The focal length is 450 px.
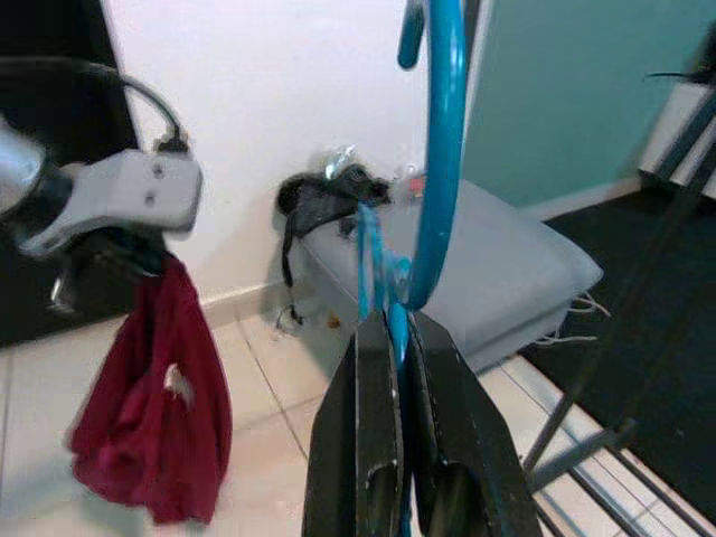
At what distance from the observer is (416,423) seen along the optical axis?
7.4 cm

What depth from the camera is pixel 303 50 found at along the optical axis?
1.007 metres

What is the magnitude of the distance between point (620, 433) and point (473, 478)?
1.062 m

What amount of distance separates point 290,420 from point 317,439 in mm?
1077

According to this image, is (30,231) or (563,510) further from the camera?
(563,510)

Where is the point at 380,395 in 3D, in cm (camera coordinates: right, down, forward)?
(0.3, 2.1, 7.3)

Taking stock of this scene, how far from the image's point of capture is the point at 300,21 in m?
0.969

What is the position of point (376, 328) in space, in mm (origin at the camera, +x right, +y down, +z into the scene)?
(3, 13, 89)

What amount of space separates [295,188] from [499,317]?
57.5cm

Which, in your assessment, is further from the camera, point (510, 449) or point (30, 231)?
point (30, 231)

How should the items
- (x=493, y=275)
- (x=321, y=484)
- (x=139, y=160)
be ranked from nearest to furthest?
(x=321, y=484)
(x=139, y=160)
(x=493, y=275)

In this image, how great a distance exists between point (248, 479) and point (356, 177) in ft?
2.412

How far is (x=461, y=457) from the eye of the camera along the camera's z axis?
0.065m

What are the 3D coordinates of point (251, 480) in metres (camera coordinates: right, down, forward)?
(-0.234, 0.464, 0.958)

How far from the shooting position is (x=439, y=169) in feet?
0.229

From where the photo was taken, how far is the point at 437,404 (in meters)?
0.072

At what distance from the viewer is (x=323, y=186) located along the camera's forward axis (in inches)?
42.83

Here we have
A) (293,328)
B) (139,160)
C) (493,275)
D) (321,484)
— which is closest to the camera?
(321,484)

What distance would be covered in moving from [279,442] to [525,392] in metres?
0.628

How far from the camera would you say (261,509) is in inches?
35.94

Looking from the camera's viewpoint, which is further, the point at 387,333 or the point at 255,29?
the point at 255,29

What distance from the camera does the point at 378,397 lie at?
0.072 meters

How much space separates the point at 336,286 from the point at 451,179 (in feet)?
2.934
